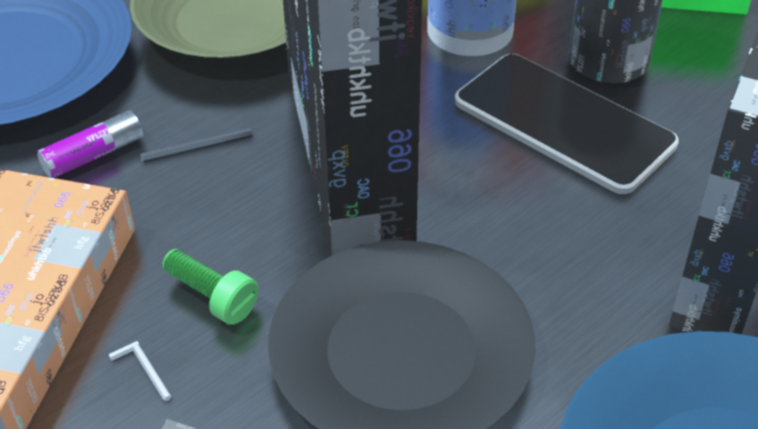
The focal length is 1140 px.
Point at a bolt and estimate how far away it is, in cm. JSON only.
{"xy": [220, 290], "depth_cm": 67.1}
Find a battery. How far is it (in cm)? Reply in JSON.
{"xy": [89, 144], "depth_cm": 77.8}
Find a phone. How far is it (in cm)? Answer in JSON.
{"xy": [568, 122], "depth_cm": 80.4}
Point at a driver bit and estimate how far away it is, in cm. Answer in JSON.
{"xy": [196, 145], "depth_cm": 79.6}
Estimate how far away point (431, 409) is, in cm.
63.7
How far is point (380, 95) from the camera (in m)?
0.634
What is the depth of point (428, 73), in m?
0.857
